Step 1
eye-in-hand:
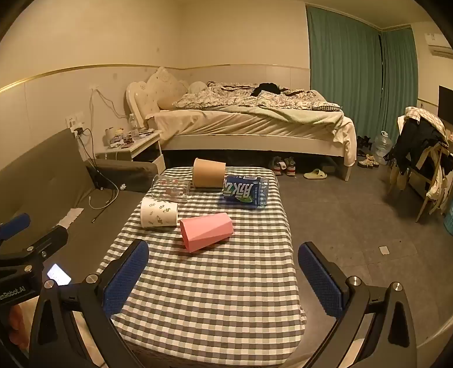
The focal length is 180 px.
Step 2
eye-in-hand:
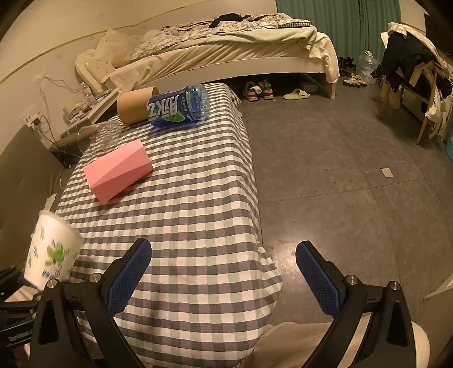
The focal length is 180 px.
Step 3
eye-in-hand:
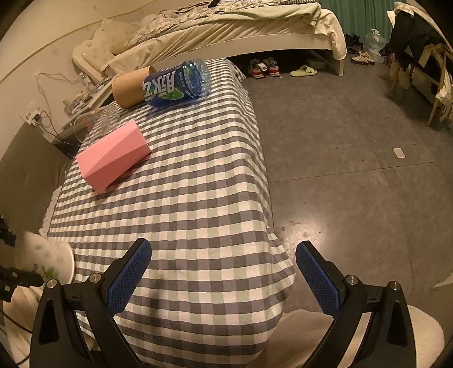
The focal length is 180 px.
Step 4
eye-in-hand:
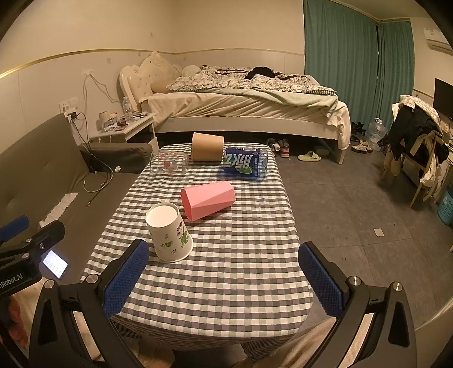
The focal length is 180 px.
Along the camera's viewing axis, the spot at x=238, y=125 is 1.47 m out.
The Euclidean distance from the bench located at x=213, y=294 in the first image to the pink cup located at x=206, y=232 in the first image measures 0.11 m.
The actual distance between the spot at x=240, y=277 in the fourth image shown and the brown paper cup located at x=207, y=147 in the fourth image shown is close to 0.35 m.
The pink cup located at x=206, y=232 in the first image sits 0.32 m from the camera.
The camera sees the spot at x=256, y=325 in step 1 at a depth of 0.20 m.
